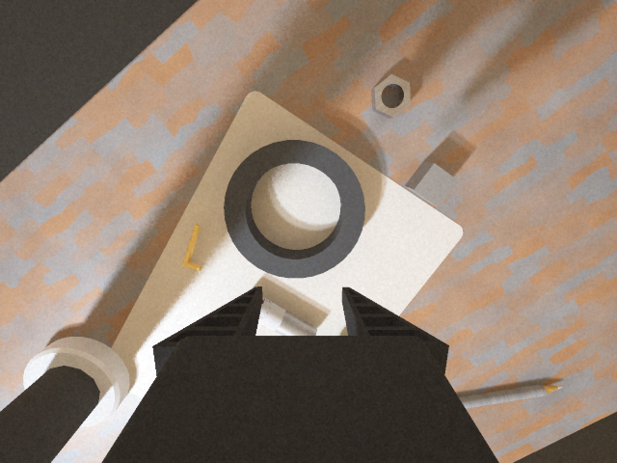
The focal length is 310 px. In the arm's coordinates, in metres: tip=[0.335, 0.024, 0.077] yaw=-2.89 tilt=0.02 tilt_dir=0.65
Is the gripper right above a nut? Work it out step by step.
Nut: at (401, 92)
Where the gripper would land: (305, 236)
Gap right in the picture ≈ 0.071 m
Gap up in the picture ≈ 0.116 m
Picture right, in the arm's axes = (cos(yaw), sin(yaw)) = (cos(-2.89), sin(-2.89)) = (-0.969, -0.249)
Picture up, in the arm's axes = (-sin(yaw), cos(yaw)) = (0.249, -0.969)
Move = gap right · picture right + gap up · picture up = 0.071 · (-0.969, -0.249) + 0.116 · (0.249, -0.969) = (-0.040, -0.130) m
Target = tip + move = (0.335, 0.024) + (-0.040, -0.130) = (0.295, -0.106) m
Length of the move = √((-0.040)² + (-0.130)²) = 0.136 m
Lined up (within 0.02 m)? 0.136 ≥ 0.02, so no
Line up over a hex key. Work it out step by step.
Hex key: at (191, 249)
Where the gripper would land: (305, 236)
Gap right in the picture ≈ -0.098 m
Gap up in the picture ≈ -0.011 m
Picture right, in the arm's axes = (cos(yaw), sin(yaw)) = (cos(-2.89), sin(-2.89)) = (-0.969, -0.249)
Picture up, in the arm's axes = (-sin(yaw), cos(yaw)) = (0.249, -0.969)
Move = gap right · picture right + gap up · picture up = -0.098 · (-0.969, -0.249) + (-0.011) · (0.249, -0.969) = (0.092, 0.035) m
Target = tip + move = (0.335, 0.024) + (0.092, 0.035) = (0.427, 0.059) m
Length of the move = √(0.092² + 0.035²) = 0.098 m
Already lined up (within 0.02 m)? 0.098 ≥ 0.02, so no
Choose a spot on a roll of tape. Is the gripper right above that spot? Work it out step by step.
Roll of tape: at (272, 252)
Where the gripper would land: (305, 236)
Gap right in the picture ≈ -0.026 m
Gap up in the picture ≈ -0.008 m
Picture right, in the arm's axes = (cos(yaw), sin(yaw)) = (cos(-2.89), sin(-2.89)) = (-0.969, -0.249)
Picture up, in the arm's axes = (-sin(yaw), cos(yaw)) = (0.249, -0.969)
Move = gap right · picture right + gap up · picture up = -0.026 · (-0.969, -0.249) + (-0.008) · (0.249, -0.969) = (0.023, 0.014) m
Target = tip + move = (0.335, 0.024) + (0.023, 0.014) = (0.358, 0.038) m
Length of the move = √(0.023² + 0.014²) = 0.027 m
Lined up (within 0.02 m)? 0.027 ≥ 0.02, so no
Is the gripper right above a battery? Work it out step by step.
Battery: at (283, 320)
Where the gripper would land: (305, 236)
Gap right in the picture ≈ -0.017 m
Gap up in the picture ≈ -0.071 m
Picture right, in the arm's axes = (cos(yaw), sin(yaw)) = (cos(-2.89), sin(-2.89)) = (-0.969, -0.249)
Picture up, in the arm's axes = (-sin(yaw), cos(yaw)) = (0.249, -0.969)
Move = gap right · picture right + gap up · picture up = -0.017 · (-0.969, -0.249) + (-0.071) · (0.249, -0.969) = (-0.001, 0.073) m
Target = tip + move = (0.335, 0.024) + (-0.001, 0.073) = (0.334, 0.097) m
Length of the move = √((-0.001)² + 0.073²) = 0.073 m
Lined up (within 0.02 m)? 0.073 ≥ 0.02, so no
